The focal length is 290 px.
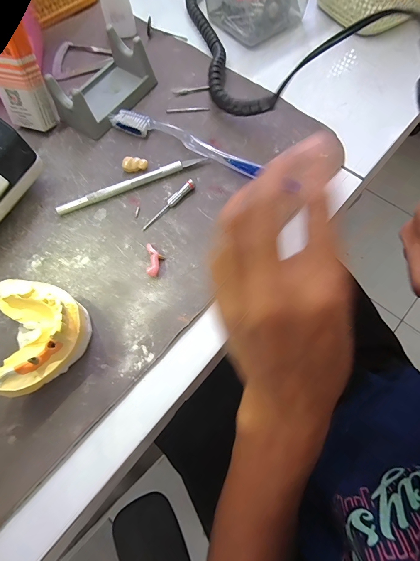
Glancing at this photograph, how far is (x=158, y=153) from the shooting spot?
0.272 metres

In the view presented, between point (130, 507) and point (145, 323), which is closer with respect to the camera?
point (145, 323)

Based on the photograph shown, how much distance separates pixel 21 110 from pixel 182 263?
8.43 inches

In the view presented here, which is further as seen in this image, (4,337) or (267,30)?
(267,30)

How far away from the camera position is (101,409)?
194 millimetres

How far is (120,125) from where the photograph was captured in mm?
275

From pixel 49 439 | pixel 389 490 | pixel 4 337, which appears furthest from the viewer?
pixel 389 490

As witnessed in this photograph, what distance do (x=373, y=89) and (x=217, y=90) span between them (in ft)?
0.528

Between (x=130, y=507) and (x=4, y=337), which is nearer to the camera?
(x=4, y=337)

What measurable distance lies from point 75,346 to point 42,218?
0.129 m

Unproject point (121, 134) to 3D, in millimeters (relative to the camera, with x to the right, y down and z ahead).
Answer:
(-86, -142, 281)

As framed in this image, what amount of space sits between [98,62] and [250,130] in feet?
0.647

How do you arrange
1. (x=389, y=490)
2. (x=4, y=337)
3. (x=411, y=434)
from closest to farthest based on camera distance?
(x=4, y=337) < (x=389, y=490) < (x=411, y=434)

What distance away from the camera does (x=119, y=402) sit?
0.196 meters

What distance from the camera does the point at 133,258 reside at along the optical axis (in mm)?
234

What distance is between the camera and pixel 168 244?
0.780 feet

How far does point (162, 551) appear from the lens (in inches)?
12.13

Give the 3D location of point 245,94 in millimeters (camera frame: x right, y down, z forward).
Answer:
(37, -191, 294)

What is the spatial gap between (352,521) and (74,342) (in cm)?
24.7

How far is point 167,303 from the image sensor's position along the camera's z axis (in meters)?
0.219

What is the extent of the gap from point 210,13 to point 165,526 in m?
0.589

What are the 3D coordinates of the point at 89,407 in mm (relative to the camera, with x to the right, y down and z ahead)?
(-82, 86, 195)

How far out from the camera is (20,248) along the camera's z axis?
0.793ft
